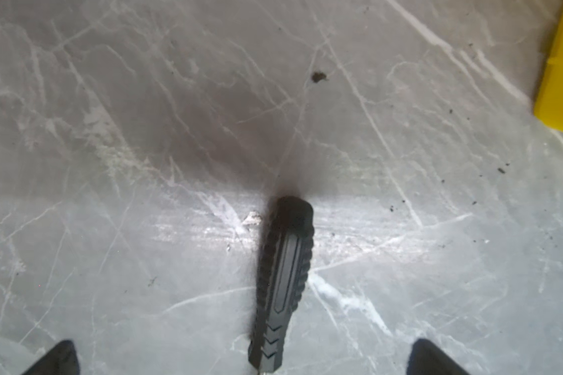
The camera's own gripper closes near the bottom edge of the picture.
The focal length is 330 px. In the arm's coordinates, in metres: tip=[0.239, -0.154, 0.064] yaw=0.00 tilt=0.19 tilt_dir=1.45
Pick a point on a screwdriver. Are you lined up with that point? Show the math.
Screwdriver: pixel (288, 247)
Where the gripper would land: (247, 257)
Offset right in the image ≈ 0.015 m
Offset up in the image ≈ 0.013 m
Image right, in the arm's axes = (cos(yaw), sin(yaw)) = (cos(0.00), sin(0.00)) = (1.000, 0.000)
Image up, in the arm's axes = (-sin(yaw), cos(yaw)) = (0.000, 1.000)
Move = offset right × image right + offset up × image up = 0.015 × (1.000, 0.000) + 0.013 × (0.000, 1.000) = (0.015, 0.013) m
Target = tip + move = (0.239, -0.154) + (0.015, 0.013) = (0.254, -0.141) m
Distance to move = √(0.015² + 0.013²) = 0.01985 m
Lined up (within 0.02 m)? 0.01985 < 0.02, so yes
